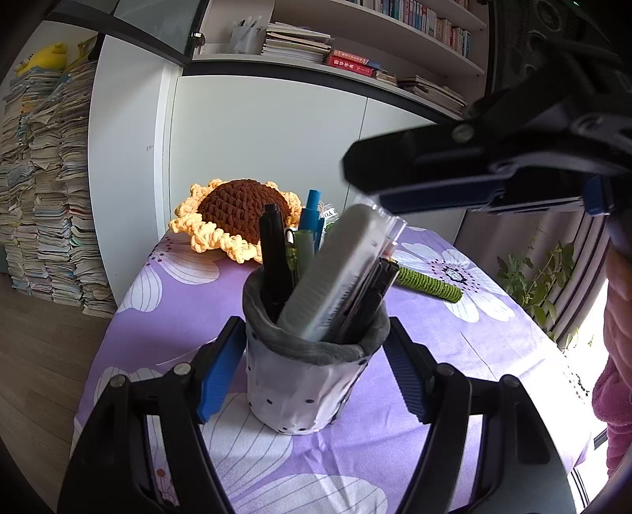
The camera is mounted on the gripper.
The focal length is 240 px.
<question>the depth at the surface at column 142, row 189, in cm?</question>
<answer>Estimated at 47.5 centimeters.</answer>
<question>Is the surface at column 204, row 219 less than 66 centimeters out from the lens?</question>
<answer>Yes</answer>
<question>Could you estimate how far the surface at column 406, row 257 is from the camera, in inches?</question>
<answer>Somewhere near 15.6 inches.</answer>
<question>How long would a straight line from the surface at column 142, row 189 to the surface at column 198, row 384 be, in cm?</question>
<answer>Roughly 61.0 centimeters.</answer>
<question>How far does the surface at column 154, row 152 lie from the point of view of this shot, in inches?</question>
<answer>Estimated at 17.5 inches.</answer>
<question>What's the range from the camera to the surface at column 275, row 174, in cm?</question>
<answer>61.2 centimeters from the camera.</answer>
